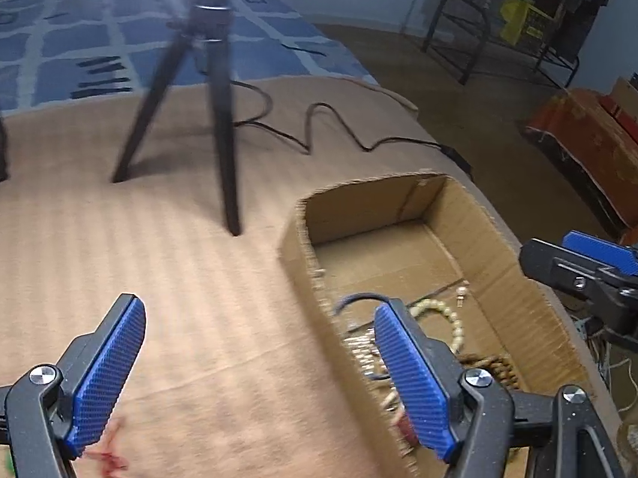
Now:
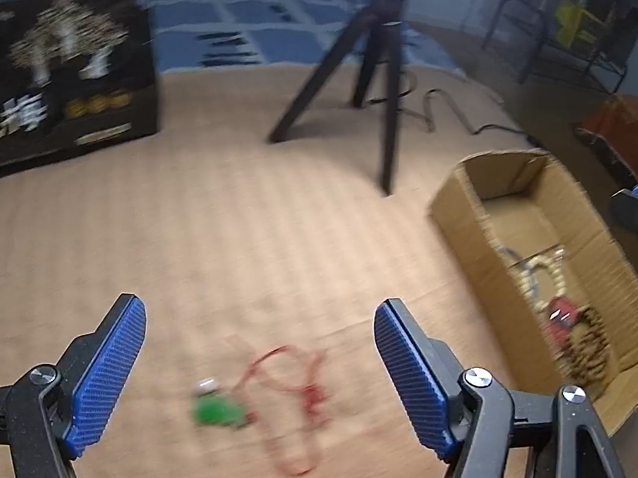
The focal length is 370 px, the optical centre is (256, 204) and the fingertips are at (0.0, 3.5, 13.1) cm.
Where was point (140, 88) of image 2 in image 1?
out of view
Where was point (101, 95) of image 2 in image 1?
out of view
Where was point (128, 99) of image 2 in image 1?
out of view
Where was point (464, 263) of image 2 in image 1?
[312, 318]
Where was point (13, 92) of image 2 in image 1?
out of view
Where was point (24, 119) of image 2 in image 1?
out of view
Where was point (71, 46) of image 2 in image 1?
out of view
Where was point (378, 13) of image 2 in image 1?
[197, 29]
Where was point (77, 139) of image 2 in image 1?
out of view
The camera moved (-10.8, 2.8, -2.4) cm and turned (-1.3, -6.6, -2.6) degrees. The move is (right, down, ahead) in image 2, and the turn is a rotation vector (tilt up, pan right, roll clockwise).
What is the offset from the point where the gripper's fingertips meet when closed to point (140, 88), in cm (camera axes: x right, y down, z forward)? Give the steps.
Match in image 1: out of view, so can't triangulate
Depth by eye ≈ 30.1 cm
Right of the camera ≈ -10.1 cm
Down from the camera ≈ -10.1 cm
Offset = (right, down, depth) − fingertips = (-10.1, -10.1, 30.1) − (0.0, 3.5, 13.1) = (-10.1, -13.6, 17.0) cm
Between the fingers? no
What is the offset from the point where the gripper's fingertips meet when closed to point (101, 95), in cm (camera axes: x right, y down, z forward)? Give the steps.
Match in image 1: out of view, so can't triangulate
Depth by eye ≈ 28.6 cm
Right of the camera ≈ -13.2 cm
Down from the camera ≈ -9.3 cm
Offset = (right, down, depth) − fingertips = (-13.2, -9.3, 28.6) − (0.0, 3.5, 13.1) = (-13.2, -12.8, 15.5) cm
Between the fingers? no
